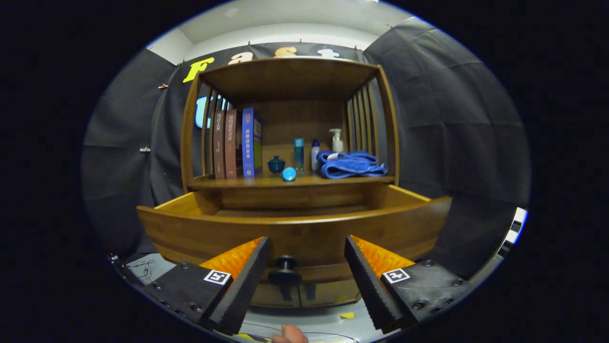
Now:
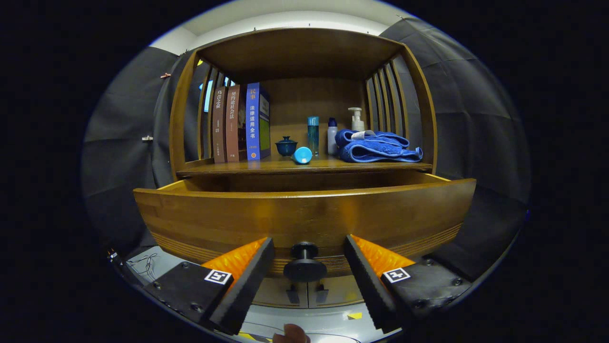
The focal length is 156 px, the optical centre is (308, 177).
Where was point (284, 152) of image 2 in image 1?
[274, 169]
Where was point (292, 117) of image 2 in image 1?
[281, 137]
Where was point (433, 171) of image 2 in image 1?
[396, 183]
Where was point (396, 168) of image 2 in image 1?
[364, 182]
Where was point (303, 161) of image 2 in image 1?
[289, 178]
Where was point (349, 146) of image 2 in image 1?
[325, 166]
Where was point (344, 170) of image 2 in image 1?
[322, 185]
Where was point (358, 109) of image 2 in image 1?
[337, 131]
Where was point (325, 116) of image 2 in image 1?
[309, 138]
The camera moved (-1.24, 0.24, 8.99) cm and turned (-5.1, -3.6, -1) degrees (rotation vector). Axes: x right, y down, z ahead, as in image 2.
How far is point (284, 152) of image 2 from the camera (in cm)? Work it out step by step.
In image 1: (274, 169)
Lens distortion: small
With the camera's turn undone = (274, 169) rotated by (5.1, 3.6, 1) degrees = (284, 155)
Shift in y = 155 - 152 = 3 px, too small to triangulate
Depth by eye ≈ 48.0 cm
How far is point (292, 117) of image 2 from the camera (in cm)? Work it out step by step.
In image 1: (281, 137)
Lens distortion: too large to triangulate
Depth by eye ≈ 55.1 cm
